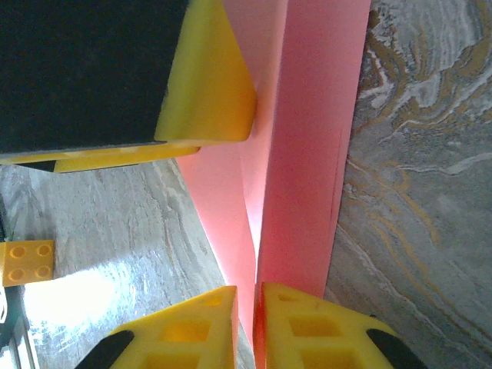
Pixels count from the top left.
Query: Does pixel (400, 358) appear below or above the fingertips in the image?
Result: below
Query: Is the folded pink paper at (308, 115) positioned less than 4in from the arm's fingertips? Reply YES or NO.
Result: YES
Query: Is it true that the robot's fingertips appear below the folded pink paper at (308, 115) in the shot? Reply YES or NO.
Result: YES
